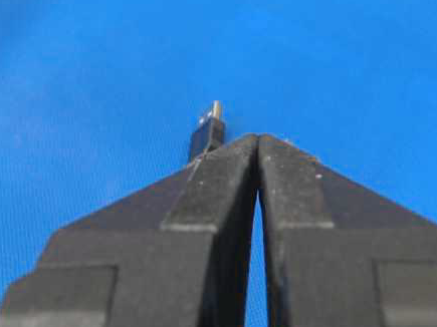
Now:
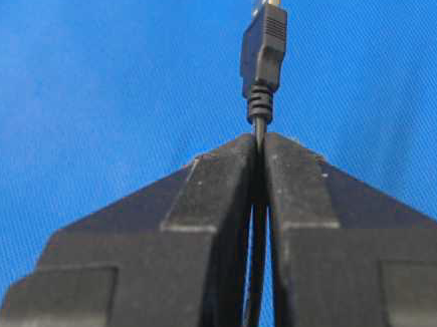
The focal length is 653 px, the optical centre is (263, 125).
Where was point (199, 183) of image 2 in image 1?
on the gripper
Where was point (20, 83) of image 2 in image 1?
[30, 108]
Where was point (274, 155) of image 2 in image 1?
moved
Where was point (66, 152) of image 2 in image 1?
[61, 171]
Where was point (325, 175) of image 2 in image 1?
on the gripper
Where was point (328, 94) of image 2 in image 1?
hidden
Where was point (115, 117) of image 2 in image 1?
[109, 151]
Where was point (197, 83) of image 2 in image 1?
[185, 137]
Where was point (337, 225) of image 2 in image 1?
on the gripper
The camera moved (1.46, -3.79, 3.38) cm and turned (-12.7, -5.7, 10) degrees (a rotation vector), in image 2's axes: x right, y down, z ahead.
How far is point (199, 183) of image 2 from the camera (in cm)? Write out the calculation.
In image 1: it moves with the camera, so can't triangulate
Depth by eye: about 11.6 cm
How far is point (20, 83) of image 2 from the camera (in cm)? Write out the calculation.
In image 1: (30, 108)
Lens distortion: small
Corrected for the turn = (30, 108) rotated by (12.7, 5.7, -10) degrees = (84, -1)
Disparity in y = -1 - 83 = -84 px
Pixels from centre = -1 - 125 = -126 px
Depth = (focal length * move down - pixels from centre * move ahead) / disparity = (653 * (-3.79) - (-126) * 3.38) / (-84) = (-2474.87 - (-425.88)) / (-84) = -2048.99 / (-84) = 24.4 cm
